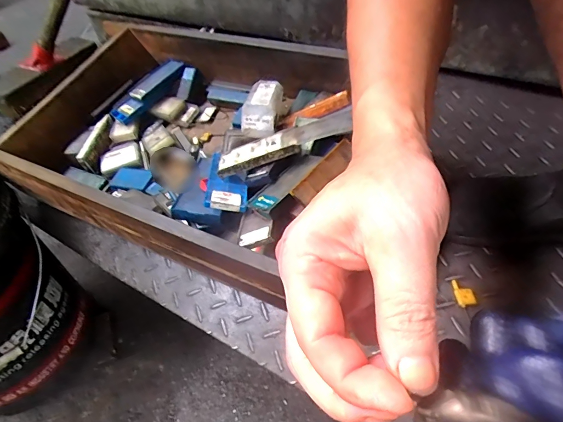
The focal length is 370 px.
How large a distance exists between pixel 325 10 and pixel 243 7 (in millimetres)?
183

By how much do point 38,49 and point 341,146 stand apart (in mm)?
611

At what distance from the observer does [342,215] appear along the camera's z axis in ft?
0.560

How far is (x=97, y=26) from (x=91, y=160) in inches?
25.77

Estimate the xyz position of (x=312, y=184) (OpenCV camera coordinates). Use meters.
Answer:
(0.031, -0.026, 0.373)

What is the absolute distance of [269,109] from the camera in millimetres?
460

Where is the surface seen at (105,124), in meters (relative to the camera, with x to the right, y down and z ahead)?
(-0.272, -0.133, 0.573)

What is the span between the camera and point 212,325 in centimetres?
44.8

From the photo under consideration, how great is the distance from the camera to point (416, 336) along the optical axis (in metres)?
0.150

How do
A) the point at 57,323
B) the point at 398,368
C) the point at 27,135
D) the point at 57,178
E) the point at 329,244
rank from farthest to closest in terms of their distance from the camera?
the point at 57,323 → the point at 27,135 → the point at 57,178 → the point at 329,244 → the point at 398,368

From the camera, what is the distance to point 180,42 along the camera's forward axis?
585mm

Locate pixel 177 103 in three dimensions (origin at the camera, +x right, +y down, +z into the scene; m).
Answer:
(-0.163, -0.169, 0.587)

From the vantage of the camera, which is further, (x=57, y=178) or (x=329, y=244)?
(x=57, y=178)

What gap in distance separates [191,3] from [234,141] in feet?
1.893

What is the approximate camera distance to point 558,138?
559 millimetres

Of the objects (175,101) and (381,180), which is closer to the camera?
(381,180)

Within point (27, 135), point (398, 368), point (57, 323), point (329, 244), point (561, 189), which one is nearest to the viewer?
point (398, 368)

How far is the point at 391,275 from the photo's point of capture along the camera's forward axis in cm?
15.4

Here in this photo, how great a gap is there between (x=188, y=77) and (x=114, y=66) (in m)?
0.159

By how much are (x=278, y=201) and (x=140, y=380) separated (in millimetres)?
501

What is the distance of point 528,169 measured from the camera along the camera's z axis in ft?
1.766

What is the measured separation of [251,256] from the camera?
0.349 metres

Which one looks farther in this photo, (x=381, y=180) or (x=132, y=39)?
(x=132, y=39)
